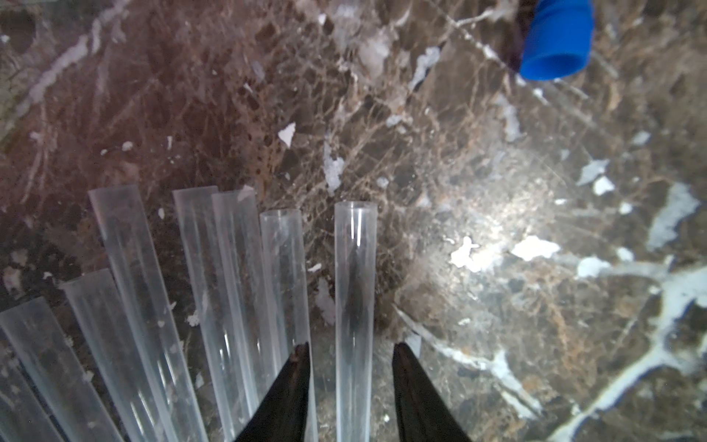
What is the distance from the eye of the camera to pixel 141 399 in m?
0.128

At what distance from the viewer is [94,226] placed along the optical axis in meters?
0.114

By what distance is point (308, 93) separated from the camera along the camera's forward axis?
9.1 cm

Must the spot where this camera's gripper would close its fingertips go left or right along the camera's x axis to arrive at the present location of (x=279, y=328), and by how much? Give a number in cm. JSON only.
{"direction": "left", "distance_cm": 3.1}

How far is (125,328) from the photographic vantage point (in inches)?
4.73

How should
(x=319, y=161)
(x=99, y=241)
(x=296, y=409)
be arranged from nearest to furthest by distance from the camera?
(x=296, y=409) < (x=319, y=161) < (x=99, y=241)

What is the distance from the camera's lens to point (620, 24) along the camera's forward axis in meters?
0.076

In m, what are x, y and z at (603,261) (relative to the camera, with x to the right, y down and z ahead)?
(0.091, 0.016, 0.088)

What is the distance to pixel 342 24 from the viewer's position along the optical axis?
8.6 cm

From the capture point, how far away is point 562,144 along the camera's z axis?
8.3cm

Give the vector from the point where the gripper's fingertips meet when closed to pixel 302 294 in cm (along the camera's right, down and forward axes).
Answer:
(-1.9, -1.9, 1.1)

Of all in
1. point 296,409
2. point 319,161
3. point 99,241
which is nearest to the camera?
point 296,409

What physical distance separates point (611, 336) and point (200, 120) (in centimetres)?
17.6

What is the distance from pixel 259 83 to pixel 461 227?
0.297 ft

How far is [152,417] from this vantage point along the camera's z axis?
0.130 m

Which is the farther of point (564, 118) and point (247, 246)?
point (247, 246)

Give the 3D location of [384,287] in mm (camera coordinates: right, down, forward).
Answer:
(15, 28, 101)

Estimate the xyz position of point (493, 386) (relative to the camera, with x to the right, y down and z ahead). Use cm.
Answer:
(6.0, 6.7, 10.3)

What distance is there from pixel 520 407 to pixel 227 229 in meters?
0.141

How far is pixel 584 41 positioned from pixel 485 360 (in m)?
0.105

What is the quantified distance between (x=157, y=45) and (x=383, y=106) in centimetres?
9.0

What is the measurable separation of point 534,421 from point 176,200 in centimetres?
17.4

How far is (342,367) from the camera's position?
110mm

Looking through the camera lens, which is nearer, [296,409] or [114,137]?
[296,409]

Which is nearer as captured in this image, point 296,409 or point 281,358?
point 296,409

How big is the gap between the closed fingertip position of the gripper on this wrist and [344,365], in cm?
1.9

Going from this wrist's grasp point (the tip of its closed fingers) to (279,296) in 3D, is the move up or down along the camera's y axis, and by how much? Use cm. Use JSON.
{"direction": "up", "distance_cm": 1.7}
